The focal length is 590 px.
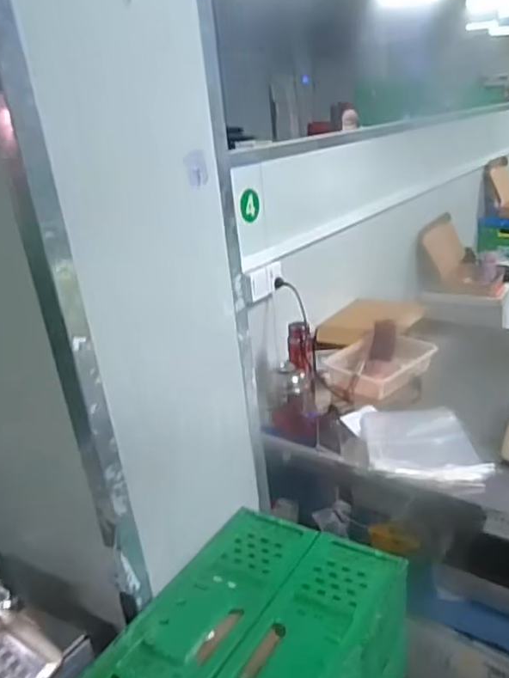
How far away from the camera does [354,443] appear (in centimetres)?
176.9

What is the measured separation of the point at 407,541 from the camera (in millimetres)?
1633

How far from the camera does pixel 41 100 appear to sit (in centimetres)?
83.0

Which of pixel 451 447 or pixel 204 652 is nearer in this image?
pixel 204 652

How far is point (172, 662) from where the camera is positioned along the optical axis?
3.287 ft

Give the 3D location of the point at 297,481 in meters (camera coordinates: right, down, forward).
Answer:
(0.144, 0.449, 1.818)

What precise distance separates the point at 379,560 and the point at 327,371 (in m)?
1.016

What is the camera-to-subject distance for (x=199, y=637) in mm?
1053

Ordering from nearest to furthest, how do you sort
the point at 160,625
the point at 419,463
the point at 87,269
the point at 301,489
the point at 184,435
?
the point at 87,269 < the point at 160,625 < the point at 184,435 < the point at 419,463 < the point at 301,489

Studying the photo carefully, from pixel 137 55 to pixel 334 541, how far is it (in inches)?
37.35

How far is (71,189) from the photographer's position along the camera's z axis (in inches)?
35.23

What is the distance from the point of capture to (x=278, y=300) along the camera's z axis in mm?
2060

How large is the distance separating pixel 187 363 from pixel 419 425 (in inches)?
32.02

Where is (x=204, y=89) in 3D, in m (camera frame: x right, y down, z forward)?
(-0.077, -0.426, 1.082)

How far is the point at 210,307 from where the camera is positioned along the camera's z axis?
1187mm

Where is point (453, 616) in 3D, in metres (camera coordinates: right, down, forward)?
(0.574, 0.801, 1.592)

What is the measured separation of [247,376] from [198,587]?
17.33 inches

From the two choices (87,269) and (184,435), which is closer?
(87,269)

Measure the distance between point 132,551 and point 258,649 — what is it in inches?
11.18

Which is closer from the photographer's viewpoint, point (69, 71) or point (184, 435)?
point (69, 71)

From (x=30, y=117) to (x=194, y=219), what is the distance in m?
0.355

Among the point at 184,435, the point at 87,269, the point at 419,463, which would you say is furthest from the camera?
the point at 419,463

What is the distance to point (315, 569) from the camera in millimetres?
1158
